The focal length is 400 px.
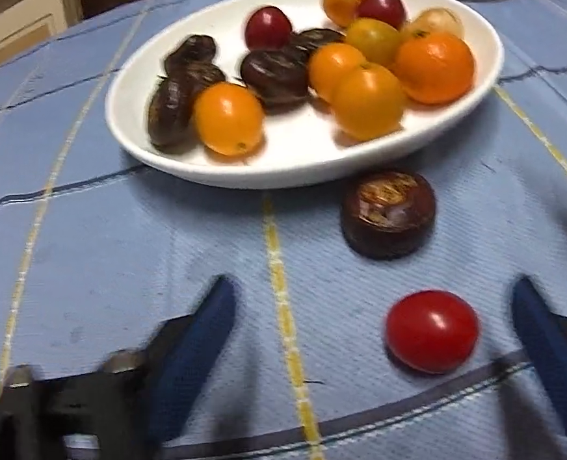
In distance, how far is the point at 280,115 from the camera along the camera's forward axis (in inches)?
8.93

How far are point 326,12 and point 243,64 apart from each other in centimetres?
12.2

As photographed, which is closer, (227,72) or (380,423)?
(380,423)

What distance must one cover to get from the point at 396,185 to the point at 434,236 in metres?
0.029

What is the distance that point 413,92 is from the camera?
197 millimetres

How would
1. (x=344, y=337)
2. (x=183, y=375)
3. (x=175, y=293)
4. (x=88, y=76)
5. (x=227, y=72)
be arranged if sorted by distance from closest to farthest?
(x=183, y=375), (x=344, y=337), (x=175, y=293), (x=227, y=72), (x=88, y=76)

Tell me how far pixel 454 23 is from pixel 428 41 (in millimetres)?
43

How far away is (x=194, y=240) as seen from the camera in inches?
7.54

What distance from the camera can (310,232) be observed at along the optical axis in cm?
18.0

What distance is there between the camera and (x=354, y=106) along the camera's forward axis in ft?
0.577

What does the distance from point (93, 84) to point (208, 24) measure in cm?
13.2

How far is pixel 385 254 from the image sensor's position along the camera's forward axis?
0.158 meters

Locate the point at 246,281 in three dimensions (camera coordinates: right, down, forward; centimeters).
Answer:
(-1.6, 2.2, 17.1)

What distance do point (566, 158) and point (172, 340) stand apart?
0.205 m

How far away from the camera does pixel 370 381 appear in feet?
0.438

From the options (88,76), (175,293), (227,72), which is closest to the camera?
(175,293)

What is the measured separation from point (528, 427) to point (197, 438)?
116 millimetres

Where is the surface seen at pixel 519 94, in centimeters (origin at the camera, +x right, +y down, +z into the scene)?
(15.0, -8.6, 21.4)

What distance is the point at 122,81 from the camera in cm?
24.6

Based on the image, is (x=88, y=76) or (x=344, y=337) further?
(x=88, y=76)

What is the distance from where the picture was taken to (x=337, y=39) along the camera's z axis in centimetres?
23.6

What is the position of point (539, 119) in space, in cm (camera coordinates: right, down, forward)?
(15.1, -6.4, 19.6)

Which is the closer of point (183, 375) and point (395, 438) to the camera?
point (183, 375)
